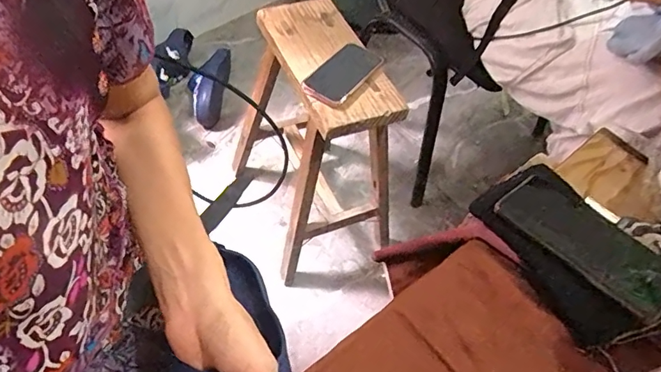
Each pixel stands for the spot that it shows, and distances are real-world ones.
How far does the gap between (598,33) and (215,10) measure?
4.734ft

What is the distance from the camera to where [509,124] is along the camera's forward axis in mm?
1641

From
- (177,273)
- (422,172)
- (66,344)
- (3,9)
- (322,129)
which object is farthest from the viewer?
(422,172)

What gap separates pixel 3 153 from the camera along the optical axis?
0.19m

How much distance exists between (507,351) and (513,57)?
0.68 metres

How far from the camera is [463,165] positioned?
148.3 centimetres

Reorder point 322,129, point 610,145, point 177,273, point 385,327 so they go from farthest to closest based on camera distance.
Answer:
point 322,129, point 610,145, point 385,327, point 177,273

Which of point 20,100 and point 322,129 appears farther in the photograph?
point 322,129

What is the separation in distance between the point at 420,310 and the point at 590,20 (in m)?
0.67

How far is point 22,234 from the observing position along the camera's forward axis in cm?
20.6

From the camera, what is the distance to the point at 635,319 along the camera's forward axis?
1.477ft

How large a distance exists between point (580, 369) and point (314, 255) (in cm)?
82.9

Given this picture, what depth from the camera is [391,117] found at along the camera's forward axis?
860mm

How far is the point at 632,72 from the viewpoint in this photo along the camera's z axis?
77.0cm

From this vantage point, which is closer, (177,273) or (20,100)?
(20,100)

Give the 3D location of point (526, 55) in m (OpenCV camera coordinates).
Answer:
(0.359, -0.240, 0.944)

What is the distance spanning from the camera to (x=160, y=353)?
1.376 feet

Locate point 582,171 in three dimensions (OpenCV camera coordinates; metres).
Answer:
(0.303, -0.015, 0.616)

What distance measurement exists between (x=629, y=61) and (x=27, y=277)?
84.0cm

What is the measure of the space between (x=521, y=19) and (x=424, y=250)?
0.63 metres

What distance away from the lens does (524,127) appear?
1.62m

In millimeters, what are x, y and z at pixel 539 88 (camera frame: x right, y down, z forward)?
(386, -179, 947)

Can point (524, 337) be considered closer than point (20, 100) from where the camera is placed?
No
